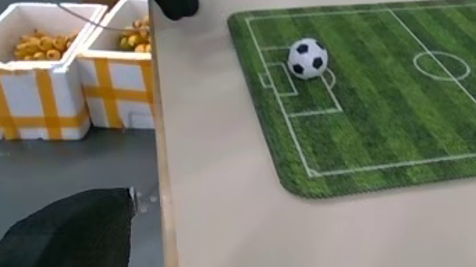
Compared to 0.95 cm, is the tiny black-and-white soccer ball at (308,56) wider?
yes
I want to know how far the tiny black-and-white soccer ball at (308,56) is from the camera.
29.9 cm
